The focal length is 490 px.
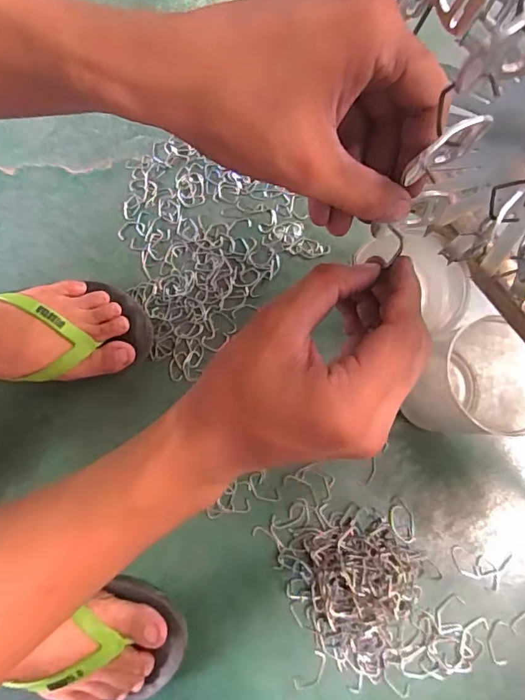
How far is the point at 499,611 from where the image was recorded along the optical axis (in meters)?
0.54

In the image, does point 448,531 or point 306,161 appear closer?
point 306,161

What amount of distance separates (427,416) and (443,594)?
0.580ft

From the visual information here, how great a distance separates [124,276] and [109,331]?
0.07 m

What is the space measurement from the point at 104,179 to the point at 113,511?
0.45 meters

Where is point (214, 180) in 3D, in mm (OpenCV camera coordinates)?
(-59, -209, 572)

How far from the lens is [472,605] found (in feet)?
1.78

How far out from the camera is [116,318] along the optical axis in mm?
524

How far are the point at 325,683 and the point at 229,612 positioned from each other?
0.11 metres

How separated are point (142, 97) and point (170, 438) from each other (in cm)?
15.7

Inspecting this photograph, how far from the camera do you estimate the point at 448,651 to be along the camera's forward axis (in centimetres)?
53.2

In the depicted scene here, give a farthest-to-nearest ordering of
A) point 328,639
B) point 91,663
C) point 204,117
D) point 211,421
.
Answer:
1. point 328,639
2. point 91,663
3. point 211,421
4. point 204,117

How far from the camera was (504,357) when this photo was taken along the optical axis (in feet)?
1.83

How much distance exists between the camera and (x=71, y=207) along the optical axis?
561 mm

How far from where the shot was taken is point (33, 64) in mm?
186

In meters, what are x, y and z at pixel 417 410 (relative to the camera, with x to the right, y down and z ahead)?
(0.165, 0.060, 0.541)

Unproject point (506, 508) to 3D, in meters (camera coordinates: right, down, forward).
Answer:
(0.259, 0.164, 0.556)

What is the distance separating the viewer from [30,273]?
554mm

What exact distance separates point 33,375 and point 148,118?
1.237ft

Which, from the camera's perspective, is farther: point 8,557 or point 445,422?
point 445,422

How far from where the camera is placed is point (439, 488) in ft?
1.81

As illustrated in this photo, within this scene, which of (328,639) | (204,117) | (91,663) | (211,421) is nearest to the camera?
(204,117)

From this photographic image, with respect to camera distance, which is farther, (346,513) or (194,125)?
(346,513)
